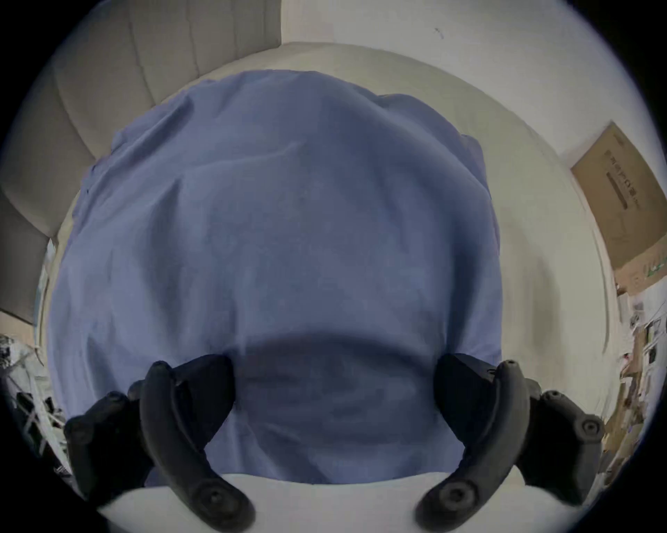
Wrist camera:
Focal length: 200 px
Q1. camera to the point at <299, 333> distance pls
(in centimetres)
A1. 9.0

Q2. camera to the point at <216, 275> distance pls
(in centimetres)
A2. 10.2

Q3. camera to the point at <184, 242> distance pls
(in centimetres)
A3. 10.2

